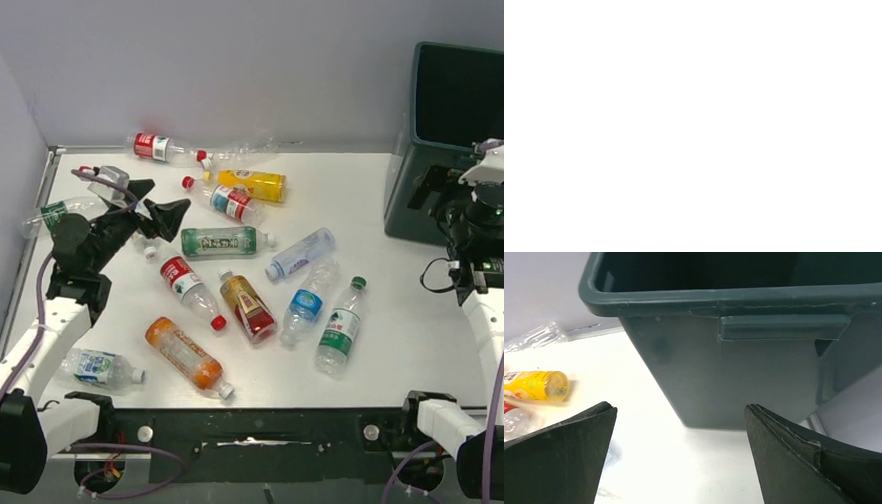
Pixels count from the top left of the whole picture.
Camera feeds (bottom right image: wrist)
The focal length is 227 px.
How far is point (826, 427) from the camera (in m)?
0.419
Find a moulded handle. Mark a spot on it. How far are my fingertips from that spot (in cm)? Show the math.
Where the fingertips would meet: at (679, 404), depth ≈ 14.9 cm
Moulded handle: at (782, 325), depth ≈ 13.7 cm
Forward = object depth - fingertip depth = 13.7 - 14.9 = -1.2 cm
Right of the fingertips ≈ 6.3 cm
Down from the fingertips ≈ -4.9 cm
Straight-line distance = sqrt(forward^2 + right^2 + down^2) = sqrt((-1.2)^2 + 6.3^2 + (-4.9)^2) = 8.1 cm
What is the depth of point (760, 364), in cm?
20.3
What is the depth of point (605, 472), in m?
0.417
